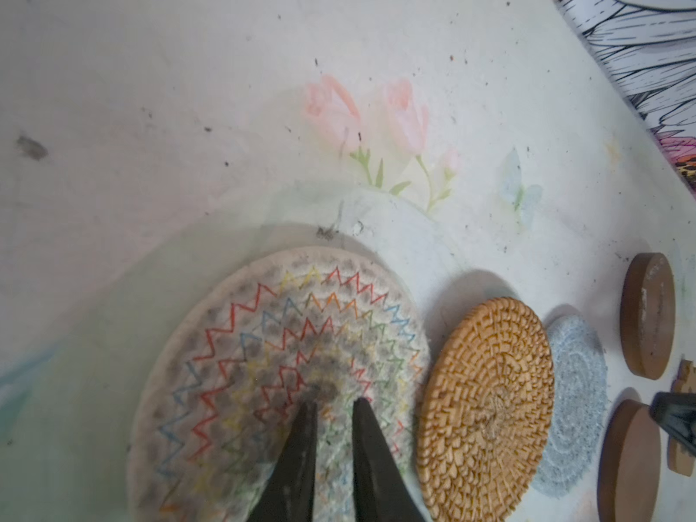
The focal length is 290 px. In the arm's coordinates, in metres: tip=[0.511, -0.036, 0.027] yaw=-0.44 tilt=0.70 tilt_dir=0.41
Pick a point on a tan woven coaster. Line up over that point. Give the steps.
Tan woven coaster: at (487, 406)
Spot straight below the gripper: (322, 410)
Error right in the image ≈ 0.093 m
Error up in the image ≈ -0.020 m
Image right, in the arm's axes = (cos(yaw), sin(yaw)) = (cos(-0.44), sin(-0.44)) = (0.905, -0.426)
Image up, in the arm's axes = (-sin(yaw), cos(yaw)) = (0.426, 0.905)
Move = error right × image right + error up × image up = 0.093 × (0.905, -0.426) + (-0.020) × (0.426, 0.905) = (0.076, -0.058) m
Goal = tip + move = (0.511, -0.036) + (0.076, -0.058) = (0.587, -0.094) m
Length of the move = √(0.076² + (-0.058)²) = 0.096 m
Lined up before moving (within 0.02 m)? 0.096 ≥ 0.02, so no
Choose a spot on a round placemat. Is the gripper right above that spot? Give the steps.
Round placemat: at (307, 329)
Spot straight below the gripper: (322, 410)
Error right in the image ≈ -0.006 m
Error up in the image ≈ 0.026 m
Image right, in the arm's axes = (cos(yaw), sin(yaw)) = (cos(-0.44), sin(-0.44)) = (0.905, -0.426)
Image up, in the arm's axes = (-sin(yaw), cos(yaw)) = (0.426, 0.905)
Move = error right × image right + error up × image up = -0.006 × (0.905, -0.426) + 0.026 × (0.426, 0.905) = (0.006, 0.026) m
Goal = tip + move = (0.511, -0.036) + (0.006, 0.026) = (0.517, -0.010) m
Length of the move = √(0.006² + 0.026²) = 0.027 m
Lined up (within 0.02 m)? 0.027 ≥ 0.02, so no
